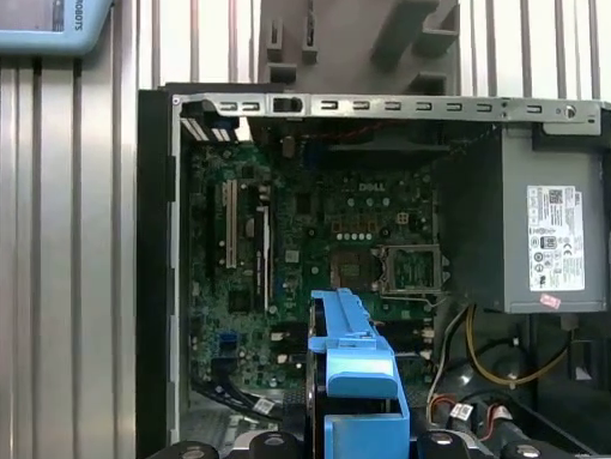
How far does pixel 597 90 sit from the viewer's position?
516 millimetres

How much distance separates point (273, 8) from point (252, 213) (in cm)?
21.6

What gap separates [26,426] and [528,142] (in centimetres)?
53.2

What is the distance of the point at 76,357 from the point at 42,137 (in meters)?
0.227

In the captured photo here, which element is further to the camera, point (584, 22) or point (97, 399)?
point (584, 22)

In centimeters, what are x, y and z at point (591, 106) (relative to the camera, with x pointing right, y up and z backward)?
(20.7, 8.9, -33.5)

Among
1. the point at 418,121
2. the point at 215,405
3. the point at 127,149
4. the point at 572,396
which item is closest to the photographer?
the point at 418,121

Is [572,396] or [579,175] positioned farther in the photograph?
[572,396]

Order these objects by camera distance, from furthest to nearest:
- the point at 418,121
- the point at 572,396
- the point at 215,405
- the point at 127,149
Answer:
the point at 127,149 → the point at 215,405 → the point at 572,396 → the point at 418,121

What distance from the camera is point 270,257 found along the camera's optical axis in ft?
1.326

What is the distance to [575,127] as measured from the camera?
1.098 feet

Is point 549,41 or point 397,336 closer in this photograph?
point 397,336

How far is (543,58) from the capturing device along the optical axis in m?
0.514

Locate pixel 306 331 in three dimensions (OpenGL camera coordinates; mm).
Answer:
(1, -100, -467)

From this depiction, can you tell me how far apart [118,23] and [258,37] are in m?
0.146

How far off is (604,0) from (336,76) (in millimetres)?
322

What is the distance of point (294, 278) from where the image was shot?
47.4 centimetres

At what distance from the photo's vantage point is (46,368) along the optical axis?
0.482 meters

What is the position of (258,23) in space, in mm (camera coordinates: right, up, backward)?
(-50, 218, -501)

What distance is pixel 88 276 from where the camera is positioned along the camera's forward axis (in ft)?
1.595

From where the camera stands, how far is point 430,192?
483mm

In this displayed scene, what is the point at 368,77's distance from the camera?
1.623 ft

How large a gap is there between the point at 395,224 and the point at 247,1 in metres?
0.282
